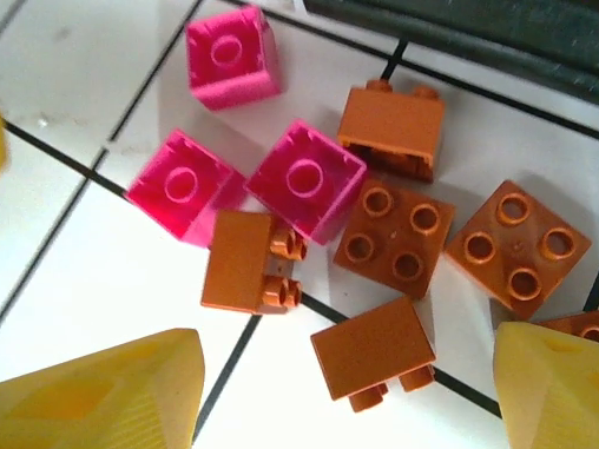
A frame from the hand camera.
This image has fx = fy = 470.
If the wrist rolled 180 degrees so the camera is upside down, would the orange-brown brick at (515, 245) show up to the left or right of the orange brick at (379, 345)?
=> left
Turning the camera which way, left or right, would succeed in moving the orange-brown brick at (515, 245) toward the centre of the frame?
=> right
